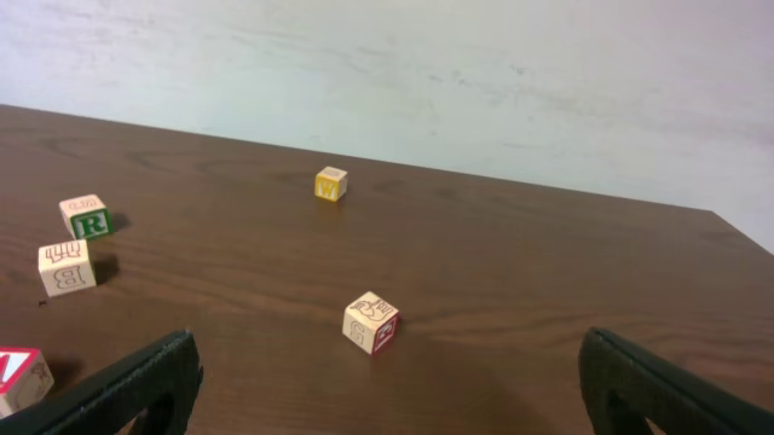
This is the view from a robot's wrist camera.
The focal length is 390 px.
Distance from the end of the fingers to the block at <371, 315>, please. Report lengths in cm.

20.1

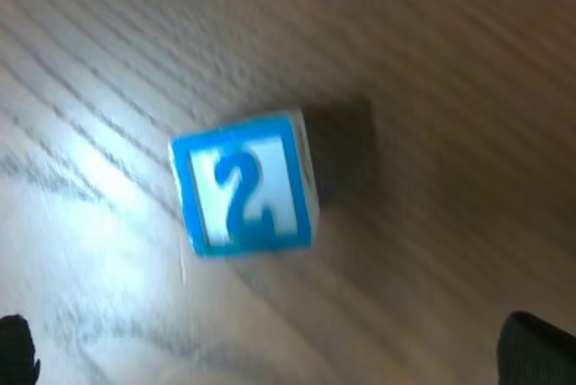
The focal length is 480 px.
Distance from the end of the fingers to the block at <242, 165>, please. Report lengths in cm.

3.9

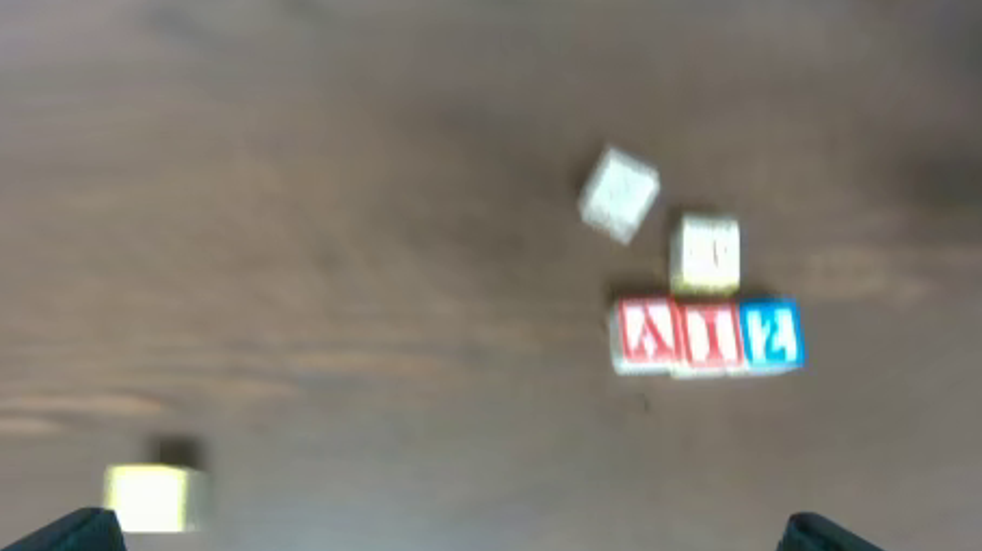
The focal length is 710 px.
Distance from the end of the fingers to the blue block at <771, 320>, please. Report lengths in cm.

30.9

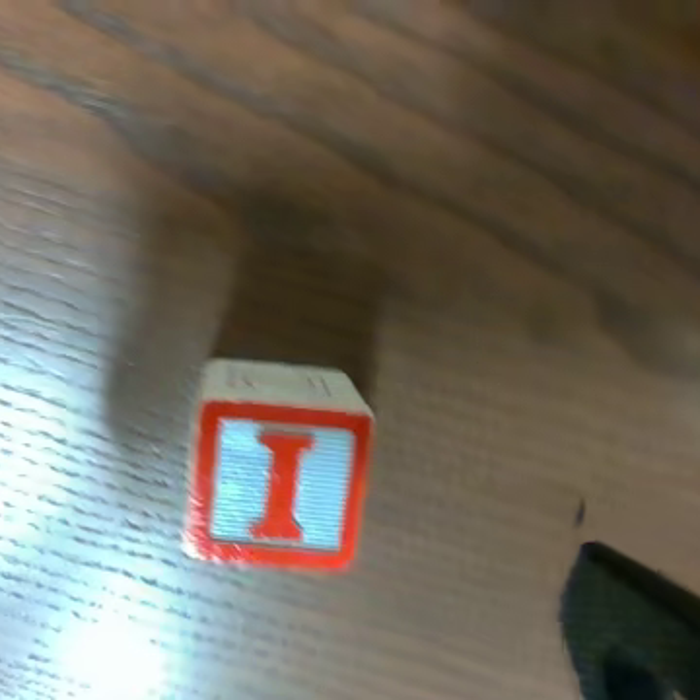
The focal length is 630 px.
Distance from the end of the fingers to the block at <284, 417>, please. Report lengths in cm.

2.5

